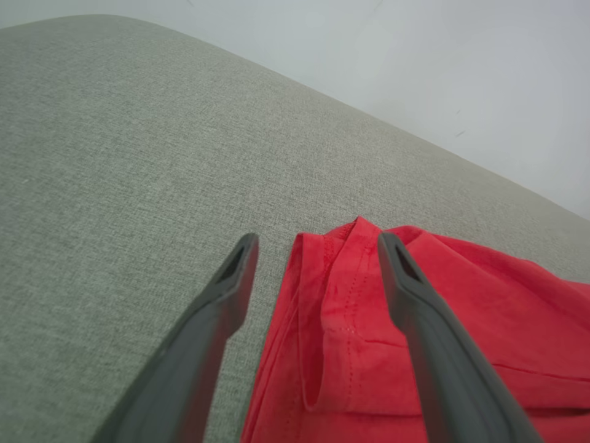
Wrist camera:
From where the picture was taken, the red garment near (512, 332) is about 0.183 metres away.
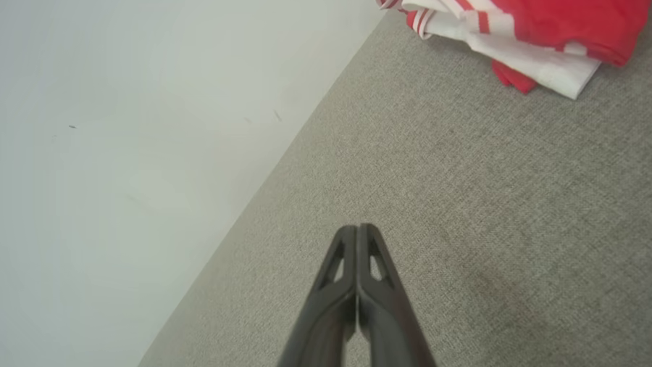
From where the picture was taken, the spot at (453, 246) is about 0.151 metres away.
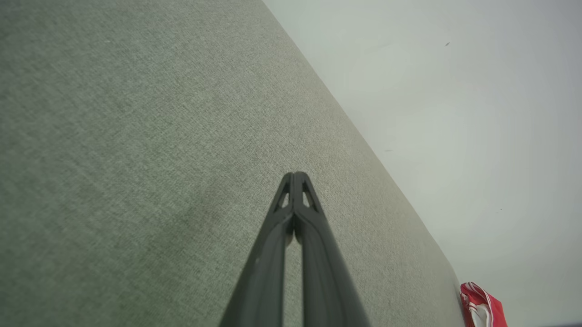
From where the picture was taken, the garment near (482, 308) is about 0.421 metres away.
